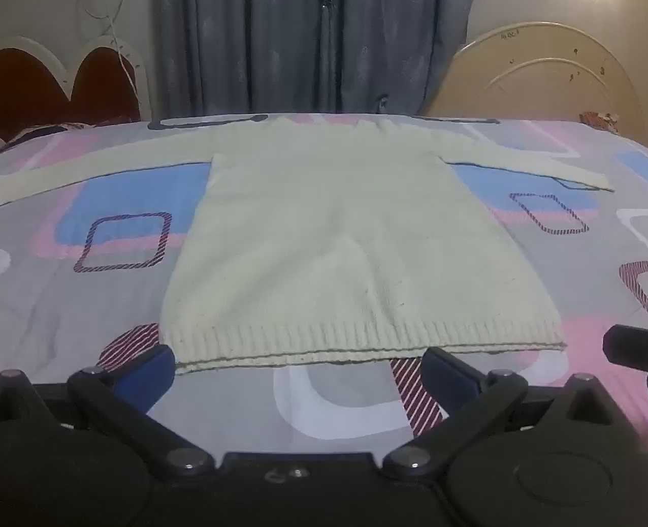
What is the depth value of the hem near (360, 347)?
0.283 meters.
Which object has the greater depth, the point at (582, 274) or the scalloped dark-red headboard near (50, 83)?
The scalloped dark-red headboard near (50, 83).
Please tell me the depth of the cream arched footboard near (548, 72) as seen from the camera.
1.512 meters.
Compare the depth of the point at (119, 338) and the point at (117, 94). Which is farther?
The point at (117, 94).
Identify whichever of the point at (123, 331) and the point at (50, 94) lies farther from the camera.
The point at (50, 94).
